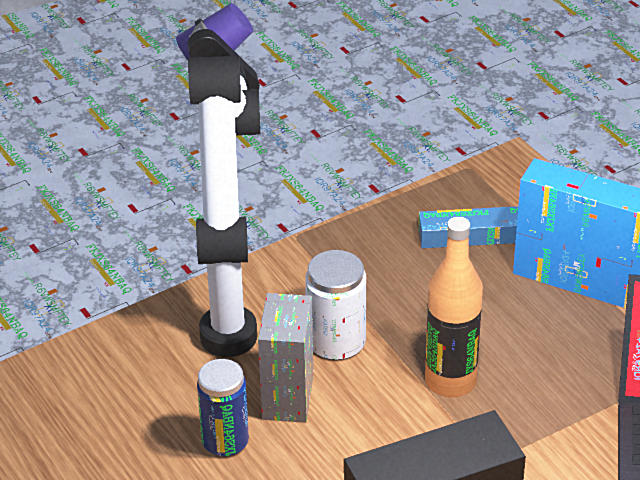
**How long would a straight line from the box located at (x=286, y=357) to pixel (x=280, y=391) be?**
0.07 metres

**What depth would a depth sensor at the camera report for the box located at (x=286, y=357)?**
2.42 metres

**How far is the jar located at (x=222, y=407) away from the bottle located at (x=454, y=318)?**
0.35 metres

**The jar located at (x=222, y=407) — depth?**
2.38 metres

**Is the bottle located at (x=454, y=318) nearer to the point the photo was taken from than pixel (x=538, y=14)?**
yes

